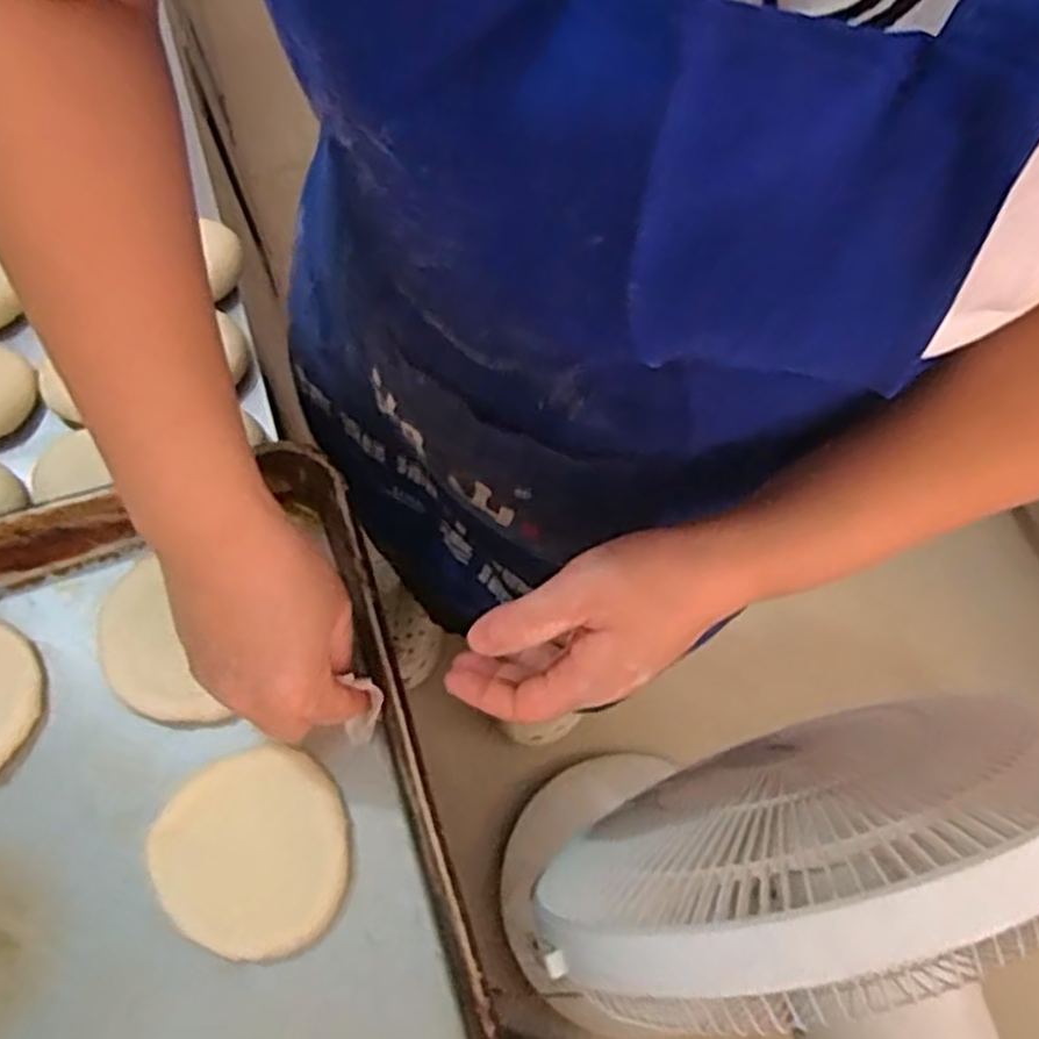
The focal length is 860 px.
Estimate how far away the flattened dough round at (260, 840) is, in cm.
43.9
